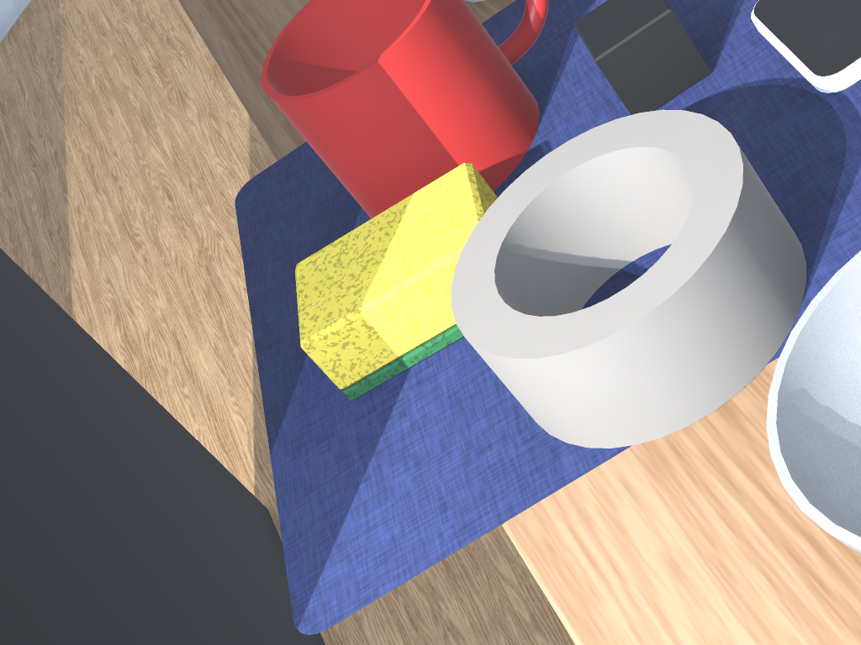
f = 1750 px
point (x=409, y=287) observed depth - 65.2 cm
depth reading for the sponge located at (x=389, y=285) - 65.6 cm
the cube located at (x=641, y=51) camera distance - 68.2 cm
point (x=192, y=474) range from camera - 183.7 cm
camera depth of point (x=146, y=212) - 274.8 cm
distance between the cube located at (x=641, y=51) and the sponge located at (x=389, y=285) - 13.7 cm
